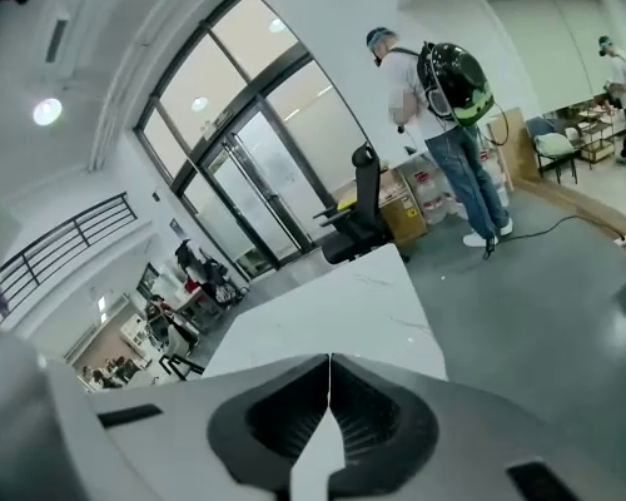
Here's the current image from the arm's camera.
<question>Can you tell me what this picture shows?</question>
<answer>A tilted wide-angle view over a gripper shows a bright indoor workspace with a pale tabletop, an office chair, tall glass doors and a person wearing a backpack.</answer>
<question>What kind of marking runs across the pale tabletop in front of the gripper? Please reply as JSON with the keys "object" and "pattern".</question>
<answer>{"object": "tabletop", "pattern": "marble-like veins"}</answer>
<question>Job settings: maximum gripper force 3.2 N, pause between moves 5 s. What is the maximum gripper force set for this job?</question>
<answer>3.2 N</answer>
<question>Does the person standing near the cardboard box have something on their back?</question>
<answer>Yes, they are wearing a large backpack.</answer>
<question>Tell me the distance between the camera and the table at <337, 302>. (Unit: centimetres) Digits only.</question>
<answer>44.0</answer>
